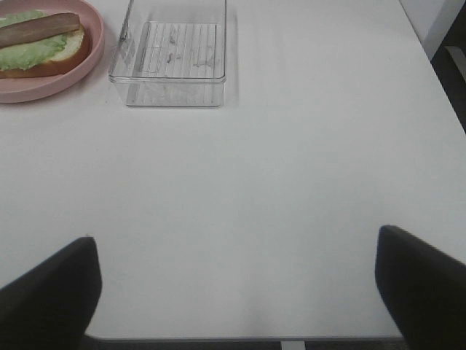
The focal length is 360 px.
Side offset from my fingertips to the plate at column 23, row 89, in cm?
left by 23.5
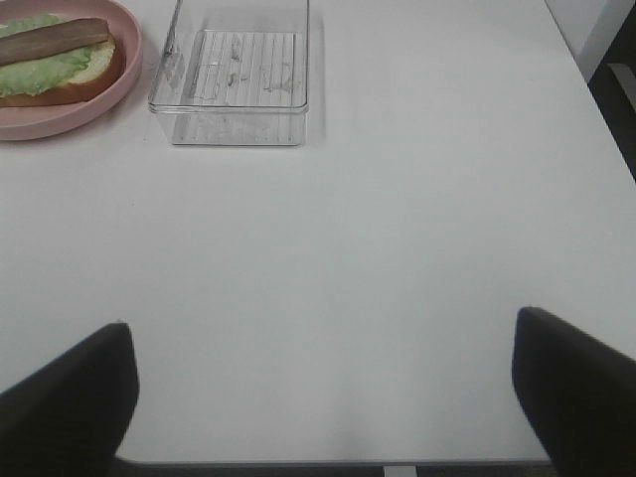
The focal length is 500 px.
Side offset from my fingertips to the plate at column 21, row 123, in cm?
left by 24.4
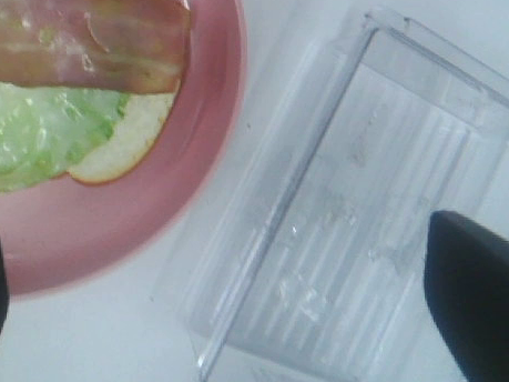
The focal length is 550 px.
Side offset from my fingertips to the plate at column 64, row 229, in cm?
left by 6.5
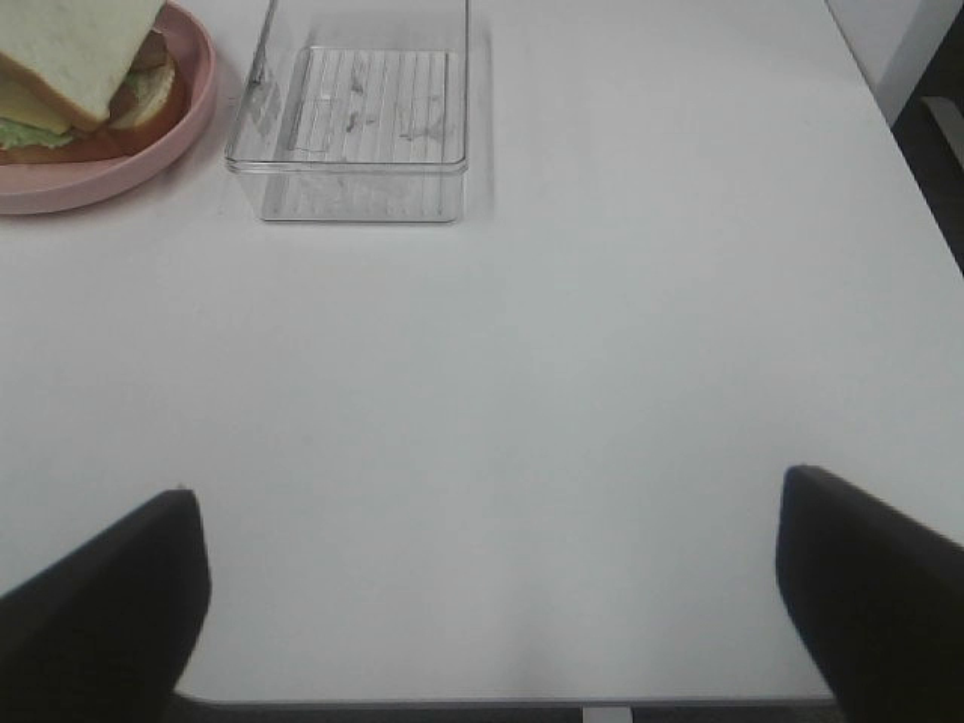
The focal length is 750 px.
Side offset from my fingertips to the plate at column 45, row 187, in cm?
left by 23.7
